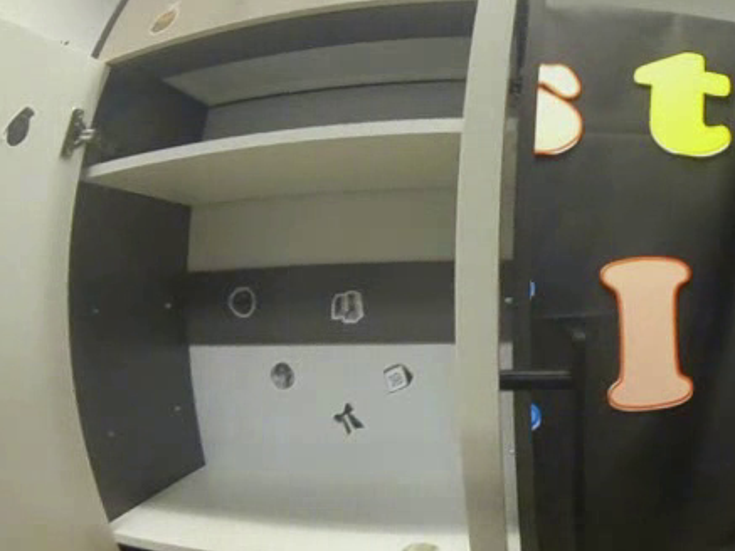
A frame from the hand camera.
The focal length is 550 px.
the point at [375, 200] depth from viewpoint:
68 cm
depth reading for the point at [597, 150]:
82 cm
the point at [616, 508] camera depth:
77 cm
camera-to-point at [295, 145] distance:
44 cm
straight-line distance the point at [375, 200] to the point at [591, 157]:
39 cm
